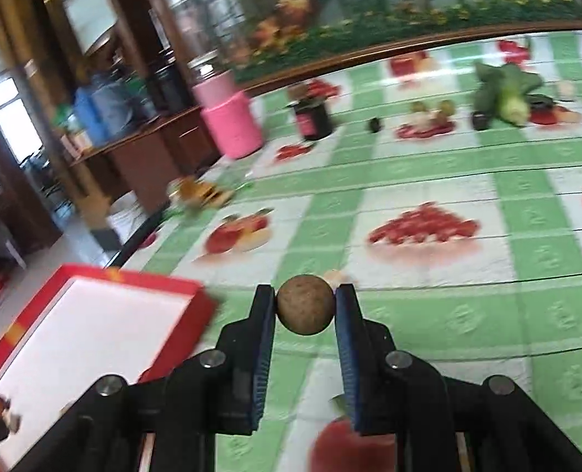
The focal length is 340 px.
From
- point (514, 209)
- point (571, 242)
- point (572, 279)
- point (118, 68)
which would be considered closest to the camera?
point (572, 279)

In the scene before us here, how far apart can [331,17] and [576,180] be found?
1.25 metres

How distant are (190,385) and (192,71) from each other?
538mm

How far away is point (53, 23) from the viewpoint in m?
1.47

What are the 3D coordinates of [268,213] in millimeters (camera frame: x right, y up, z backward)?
(-26, 25, -383)

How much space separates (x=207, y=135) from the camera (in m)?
1.53

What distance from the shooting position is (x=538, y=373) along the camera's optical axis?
0.462 ft

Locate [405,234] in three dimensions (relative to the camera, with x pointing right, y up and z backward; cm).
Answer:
(9.6, 0.1, -27.5)

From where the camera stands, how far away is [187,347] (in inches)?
9.82

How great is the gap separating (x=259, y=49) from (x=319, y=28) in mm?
270

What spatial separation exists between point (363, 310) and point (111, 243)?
2416mm

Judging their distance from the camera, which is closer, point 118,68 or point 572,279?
point 572,279

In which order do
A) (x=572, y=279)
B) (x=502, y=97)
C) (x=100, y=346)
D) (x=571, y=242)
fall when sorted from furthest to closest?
(x=502, y=97) → (x=100, y=346) → (x=571, y=242) → (x=572, y=279)

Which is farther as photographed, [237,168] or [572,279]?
[237,168]

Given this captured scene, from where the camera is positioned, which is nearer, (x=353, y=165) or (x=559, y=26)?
(x=353, y=165)

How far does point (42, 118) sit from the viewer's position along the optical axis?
1.70 metres

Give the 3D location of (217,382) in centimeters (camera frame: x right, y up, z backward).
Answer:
(-1.7, -3.4, -7.2)

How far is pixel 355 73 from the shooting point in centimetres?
56.8

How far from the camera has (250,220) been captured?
38.4 cm

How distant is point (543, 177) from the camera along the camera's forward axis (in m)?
0.26

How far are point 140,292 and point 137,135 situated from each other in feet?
4.53

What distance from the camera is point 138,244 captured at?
1.455ft

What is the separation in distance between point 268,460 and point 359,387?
0.14 metres
